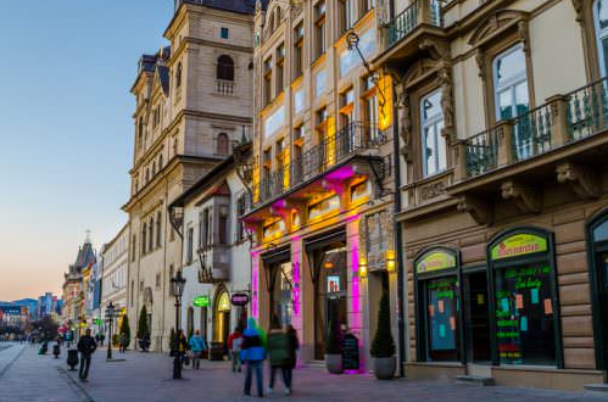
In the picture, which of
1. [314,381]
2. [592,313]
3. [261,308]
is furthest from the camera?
[261,308]

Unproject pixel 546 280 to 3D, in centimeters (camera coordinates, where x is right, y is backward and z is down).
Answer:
(490, -1394, 162)

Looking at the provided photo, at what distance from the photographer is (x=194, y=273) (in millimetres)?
41742

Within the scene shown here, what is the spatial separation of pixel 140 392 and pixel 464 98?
10.3m

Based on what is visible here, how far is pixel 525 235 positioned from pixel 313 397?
5.48 m

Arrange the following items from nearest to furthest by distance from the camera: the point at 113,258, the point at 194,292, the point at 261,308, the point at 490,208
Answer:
the point at 490,208
the point at 261,308
the point at 194,292
the point at 113,258

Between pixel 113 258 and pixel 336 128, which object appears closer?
pixel 336 128

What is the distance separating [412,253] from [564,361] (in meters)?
6.01

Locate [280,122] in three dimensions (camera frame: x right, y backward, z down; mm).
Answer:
(-952, -29023, -3258)

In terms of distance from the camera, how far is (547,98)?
1287 centimetres

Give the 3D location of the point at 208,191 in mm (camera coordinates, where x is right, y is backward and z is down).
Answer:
(-5106, -38081, -500)

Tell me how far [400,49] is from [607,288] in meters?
8.38

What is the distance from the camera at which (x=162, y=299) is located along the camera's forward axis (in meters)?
49.0

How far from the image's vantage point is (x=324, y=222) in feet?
78.2

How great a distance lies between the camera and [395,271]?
1918cm

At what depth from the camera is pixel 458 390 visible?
47.0 feet

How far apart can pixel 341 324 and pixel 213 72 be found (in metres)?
30.0

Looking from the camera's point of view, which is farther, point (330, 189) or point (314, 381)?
point (330, 189)

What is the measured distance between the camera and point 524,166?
1312 centimetres

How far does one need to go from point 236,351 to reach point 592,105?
14909 mm

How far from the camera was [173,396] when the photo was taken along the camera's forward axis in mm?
15176

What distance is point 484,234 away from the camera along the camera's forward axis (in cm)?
1571

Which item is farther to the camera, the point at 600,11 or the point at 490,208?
the point at 490,208
